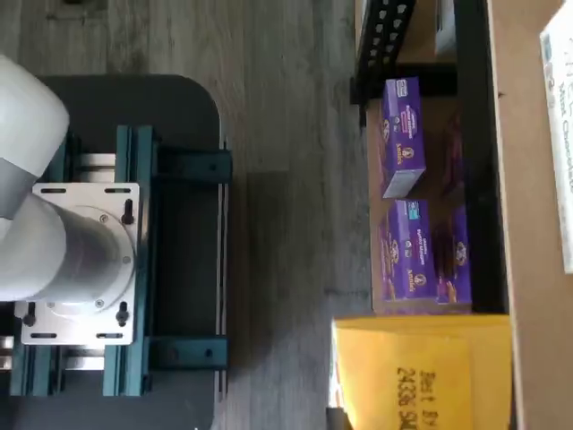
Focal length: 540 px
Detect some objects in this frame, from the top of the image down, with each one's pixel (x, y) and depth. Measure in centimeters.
- shelf: [445, 88], 98.5 cm
- purple box: [402, 158], 77.5 cm
- purple box: [451, 256], 83.3 cm
- purple box: [407, 270], 75.0 cm

